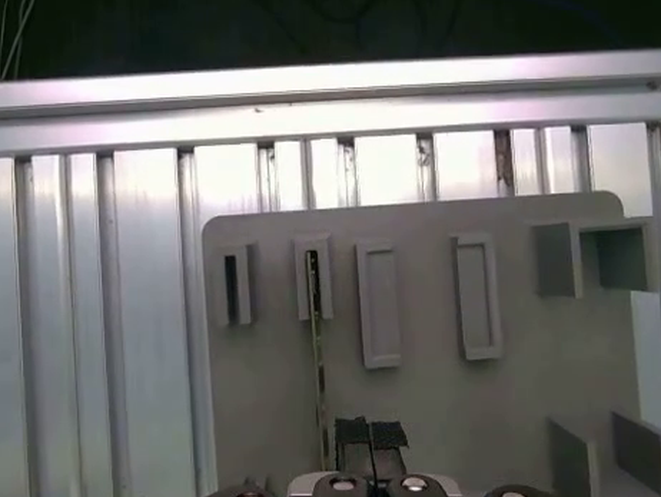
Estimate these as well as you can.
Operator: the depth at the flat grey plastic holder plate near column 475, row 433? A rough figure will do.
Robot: about 28 centimeters
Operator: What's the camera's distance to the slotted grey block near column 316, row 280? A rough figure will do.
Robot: about 25 centimeters
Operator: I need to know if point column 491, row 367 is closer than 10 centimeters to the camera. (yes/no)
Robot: no
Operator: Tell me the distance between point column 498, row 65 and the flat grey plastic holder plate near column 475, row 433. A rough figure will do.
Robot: about 18 centimeters
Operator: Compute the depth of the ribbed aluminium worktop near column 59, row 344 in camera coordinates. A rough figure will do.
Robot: about 28 centimeters
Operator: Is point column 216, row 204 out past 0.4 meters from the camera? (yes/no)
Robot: no
